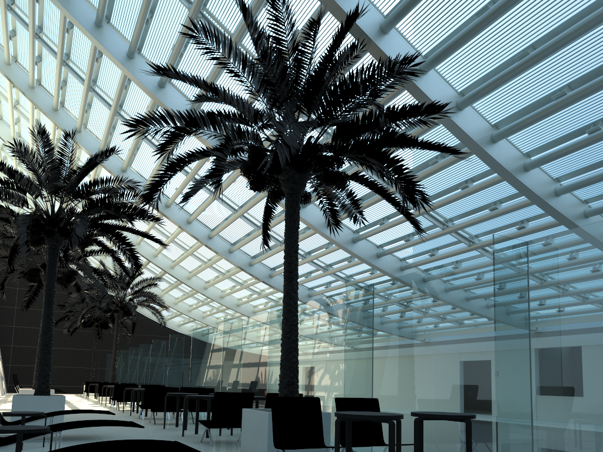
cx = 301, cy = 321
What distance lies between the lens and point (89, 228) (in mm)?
11975

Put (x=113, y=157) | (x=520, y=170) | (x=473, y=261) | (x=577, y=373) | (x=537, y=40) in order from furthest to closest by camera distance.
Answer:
1. (x=113, y=157)
2. (x=520, y=170)
3. (x=537, y=40)
4. (x=473, y=261)
5. (x=577, y=373)

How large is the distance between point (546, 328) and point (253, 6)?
8.02 meters

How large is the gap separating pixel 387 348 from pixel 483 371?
1850mm

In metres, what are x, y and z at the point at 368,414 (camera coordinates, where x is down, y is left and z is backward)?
(0.89, -0.64, -4.88)

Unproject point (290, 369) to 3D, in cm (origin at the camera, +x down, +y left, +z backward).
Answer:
(72, 16, -776)

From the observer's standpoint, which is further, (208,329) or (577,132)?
(208,329)

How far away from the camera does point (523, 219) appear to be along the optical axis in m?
12.2

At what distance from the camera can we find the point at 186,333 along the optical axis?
3741cm

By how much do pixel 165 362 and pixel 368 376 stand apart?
46.2ft

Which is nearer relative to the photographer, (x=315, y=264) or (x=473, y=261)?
(x=473, y=261)

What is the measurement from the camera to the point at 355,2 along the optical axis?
8.44 meters

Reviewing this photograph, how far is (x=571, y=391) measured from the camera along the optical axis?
497 cm

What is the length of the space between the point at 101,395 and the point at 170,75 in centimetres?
1745

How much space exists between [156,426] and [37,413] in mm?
4334

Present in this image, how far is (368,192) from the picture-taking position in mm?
13440

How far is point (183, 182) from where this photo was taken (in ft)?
55.2

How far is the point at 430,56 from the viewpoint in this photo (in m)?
8.71

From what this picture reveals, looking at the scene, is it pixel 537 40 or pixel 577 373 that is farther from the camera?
pixel 537 40

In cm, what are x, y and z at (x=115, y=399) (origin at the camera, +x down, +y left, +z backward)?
(285, 676, -1867)

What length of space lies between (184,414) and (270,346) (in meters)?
2.11

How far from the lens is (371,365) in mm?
7894

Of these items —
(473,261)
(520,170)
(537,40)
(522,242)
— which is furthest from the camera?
(520,170)
